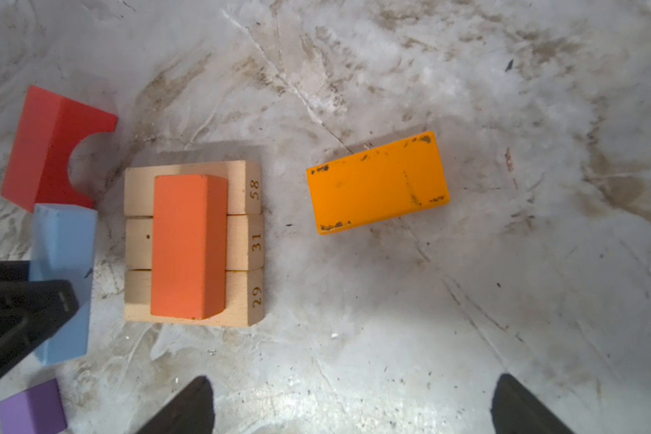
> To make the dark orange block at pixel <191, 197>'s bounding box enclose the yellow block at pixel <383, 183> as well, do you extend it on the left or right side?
right
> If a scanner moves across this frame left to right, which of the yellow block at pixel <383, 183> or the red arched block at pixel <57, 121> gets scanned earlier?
the red arched block
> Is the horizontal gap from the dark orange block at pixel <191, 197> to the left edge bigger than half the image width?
no
